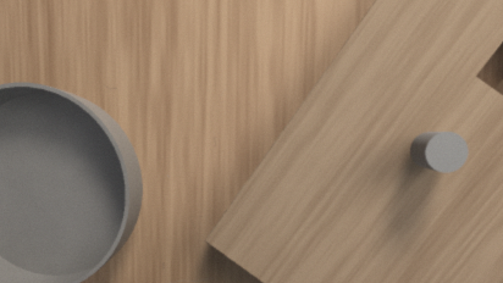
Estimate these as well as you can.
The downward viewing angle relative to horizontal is 83°.
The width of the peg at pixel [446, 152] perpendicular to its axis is 0.5 inches.
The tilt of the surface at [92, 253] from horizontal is 0°.
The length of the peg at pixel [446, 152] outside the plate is 0.8 inches.
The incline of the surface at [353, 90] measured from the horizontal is 0°.
